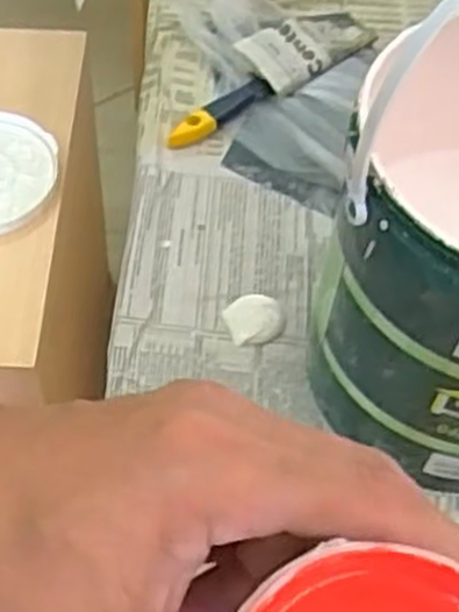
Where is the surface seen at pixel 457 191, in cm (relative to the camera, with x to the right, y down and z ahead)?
(13.2, -6.7, 54.8)

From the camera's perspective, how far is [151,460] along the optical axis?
228 mm

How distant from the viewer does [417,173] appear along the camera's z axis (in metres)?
0.552

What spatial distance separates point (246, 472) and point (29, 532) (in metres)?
0.057

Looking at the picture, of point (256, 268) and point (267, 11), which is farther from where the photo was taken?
point (267, 11)

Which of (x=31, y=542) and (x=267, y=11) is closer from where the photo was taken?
(x=31, y=542)

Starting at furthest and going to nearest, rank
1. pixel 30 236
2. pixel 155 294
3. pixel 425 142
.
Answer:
pixel 30 236 > pixel 155 294 > pixel 425 142

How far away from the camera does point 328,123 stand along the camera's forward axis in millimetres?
679

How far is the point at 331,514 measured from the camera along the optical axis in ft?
0.736

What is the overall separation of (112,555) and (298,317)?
391 millimetres

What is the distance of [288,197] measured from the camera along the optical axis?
0.666 metres

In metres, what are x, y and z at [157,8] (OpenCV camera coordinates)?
(-0.062, -0.254, 0.772)

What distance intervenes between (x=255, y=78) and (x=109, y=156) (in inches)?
51.52

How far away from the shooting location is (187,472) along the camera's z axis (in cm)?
22.5

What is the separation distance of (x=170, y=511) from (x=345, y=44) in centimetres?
56.4

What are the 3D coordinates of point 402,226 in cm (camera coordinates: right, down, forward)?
(7.2, -3.4, 39.2)

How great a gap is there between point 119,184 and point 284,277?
1.441m

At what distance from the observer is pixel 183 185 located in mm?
663

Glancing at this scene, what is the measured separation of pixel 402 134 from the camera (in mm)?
537

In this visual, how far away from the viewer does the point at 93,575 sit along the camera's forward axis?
226 mm

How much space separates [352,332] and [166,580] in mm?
275

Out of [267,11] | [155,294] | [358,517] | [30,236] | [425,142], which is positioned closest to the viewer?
[358,517]

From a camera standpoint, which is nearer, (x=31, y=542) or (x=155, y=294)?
(x=31, y=542)
